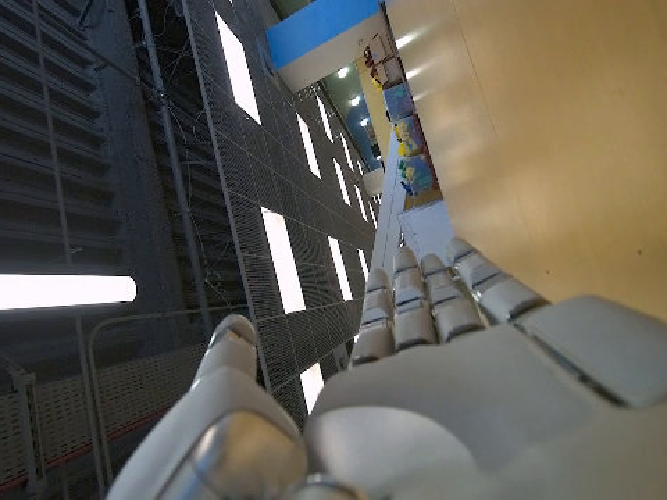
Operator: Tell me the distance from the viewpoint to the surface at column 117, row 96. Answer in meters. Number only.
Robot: 3.36
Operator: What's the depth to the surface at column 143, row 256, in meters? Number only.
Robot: 2.98
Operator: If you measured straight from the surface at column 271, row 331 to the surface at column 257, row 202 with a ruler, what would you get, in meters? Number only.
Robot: 1.33
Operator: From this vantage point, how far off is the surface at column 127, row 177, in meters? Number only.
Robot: 3.18
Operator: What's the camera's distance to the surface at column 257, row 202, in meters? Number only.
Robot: 3.44
